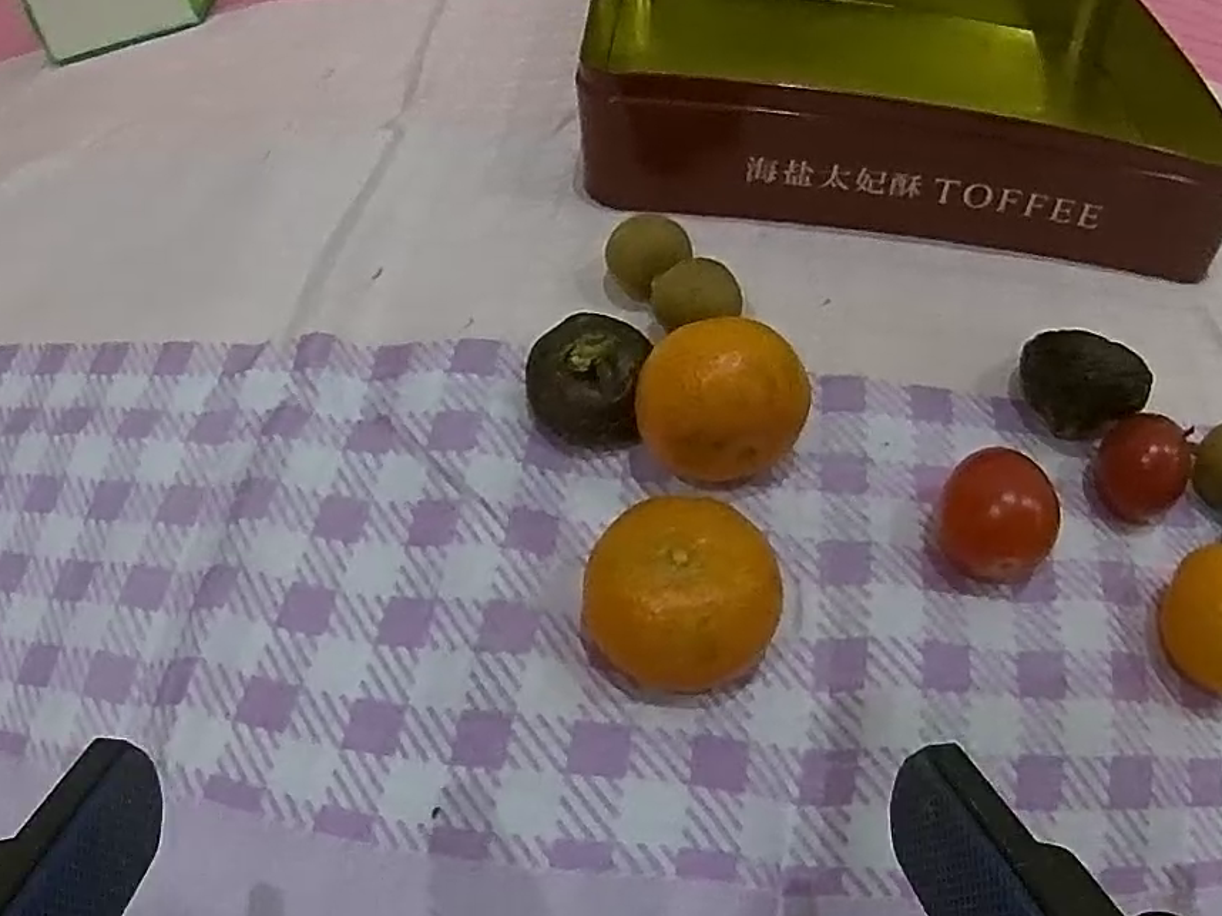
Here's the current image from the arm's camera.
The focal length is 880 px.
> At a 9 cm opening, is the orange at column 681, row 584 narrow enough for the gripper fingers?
yes
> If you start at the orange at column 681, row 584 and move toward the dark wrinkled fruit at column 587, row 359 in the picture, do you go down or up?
up
